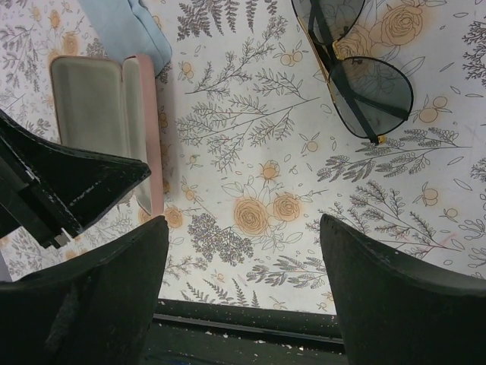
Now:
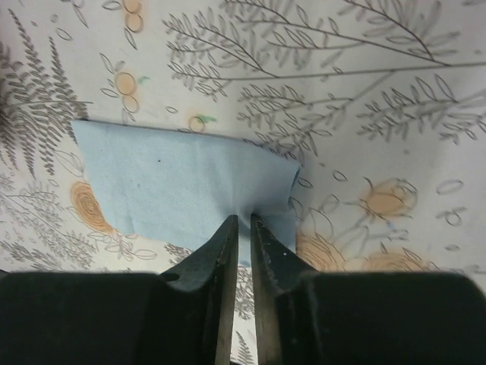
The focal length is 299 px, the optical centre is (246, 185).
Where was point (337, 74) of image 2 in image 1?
[236, 125]
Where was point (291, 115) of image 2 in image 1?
[226, 145]
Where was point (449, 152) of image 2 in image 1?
[281, 144]
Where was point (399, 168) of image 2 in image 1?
[268, 155]
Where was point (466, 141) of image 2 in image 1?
[284, 138]
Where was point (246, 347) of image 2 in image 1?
[239, 288]
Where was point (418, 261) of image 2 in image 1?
[292, 196]
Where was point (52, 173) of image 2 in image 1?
[129, 205]
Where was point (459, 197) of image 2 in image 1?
[292, 161]
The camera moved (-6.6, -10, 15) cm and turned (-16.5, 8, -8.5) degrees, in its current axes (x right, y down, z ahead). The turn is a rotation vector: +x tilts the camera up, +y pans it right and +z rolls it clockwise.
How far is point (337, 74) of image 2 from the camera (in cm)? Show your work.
Same point in image 1: (236, 125)
Lens distortion: small
Corrected for the turn = (236, 125) rotated by (16.5, -8, 8.5) degrees = (207, 21)
Parallax in x = 207 - 337 = -130 px
Pixels from centre = 207 - 246 = -39 px
Depth = (focal length × move right - pixels from centre × move ahead) / parallax = (299 × (-6.6) - (-39) × 15) / (-130) = (-1973.4 - (-585)) / (-130) = -1388.4 / (-130) = 10.7 cm
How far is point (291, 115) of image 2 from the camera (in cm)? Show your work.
Same point in image 1: (226, 145)
Lens distortion: small
Corrected for the turn = (226, 145) rotated by (16.5, -8, 8.5) degrees = (193, 43)
Parallax in x = 193 - 291 = -98 px
Pixels from centre = 193 - 246 = -53 px
Depth = (focal length × move right - pixels from centre × move ahead) / parallax = (299 × (-6.6) - (-53) × 15) / (-98) = (-1973.4 - (-795)) / (-98) = -1178.4 / (-98) = 12.0 cm
